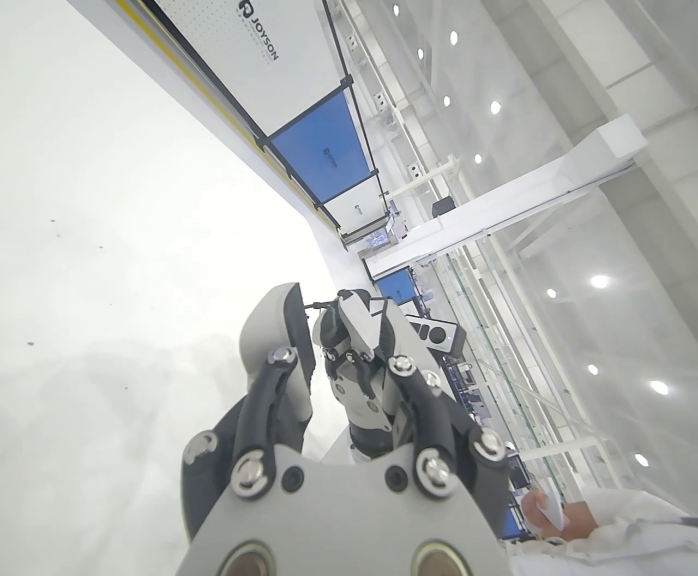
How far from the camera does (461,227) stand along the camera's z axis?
129.04 inches

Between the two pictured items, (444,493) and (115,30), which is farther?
(115,30)

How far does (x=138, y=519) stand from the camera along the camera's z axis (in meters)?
0.153

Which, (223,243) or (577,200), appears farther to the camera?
(577,200)

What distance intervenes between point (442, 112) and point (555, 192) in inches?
105.19

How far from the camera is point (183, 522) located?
17.2 cm

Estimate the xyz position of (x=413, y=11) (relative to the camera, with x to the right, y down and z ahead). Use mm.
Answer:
(1121, -4576, 3922)

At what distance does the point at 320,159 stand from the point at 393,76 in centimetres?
405.0

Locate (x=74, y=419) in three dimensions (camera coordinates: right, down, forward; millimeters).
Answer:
(-159, 73, 143)

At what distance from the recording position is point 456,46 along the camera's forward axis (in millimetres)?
3736

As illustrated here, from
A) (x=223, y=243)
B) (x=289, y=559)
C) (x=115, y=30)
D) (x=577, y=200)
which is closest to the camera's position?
(x=289, y=559)

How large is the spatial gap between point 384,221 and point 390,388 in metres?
3.293

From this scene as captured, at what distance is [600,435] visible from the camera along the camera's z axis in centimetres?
355.1

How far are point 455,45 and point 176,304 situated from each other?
5548mm

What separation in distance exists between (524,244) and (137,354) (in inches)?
201.07

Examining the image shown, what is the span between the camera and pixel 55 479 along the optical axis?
12.8 centimetres

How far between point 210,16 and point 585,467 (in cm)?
666.2

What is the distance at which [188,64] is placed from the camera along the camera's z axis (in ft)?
4.630

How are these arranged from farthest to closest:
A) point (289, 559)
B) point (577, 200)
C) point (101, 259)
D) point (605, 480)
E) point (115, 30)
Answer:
point (605, 480) → point (577, 200) → point (115, 30) → point (101, 259) → point (289, 559)

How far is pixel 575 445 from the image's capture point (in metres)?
3.762

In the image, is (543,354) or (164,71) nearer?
(164,71)

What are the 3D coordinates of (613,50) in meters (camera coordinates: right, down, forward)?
(2.756, -2.512, 2.481)

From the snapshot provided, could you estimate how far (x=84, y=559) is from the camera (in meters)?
0.127
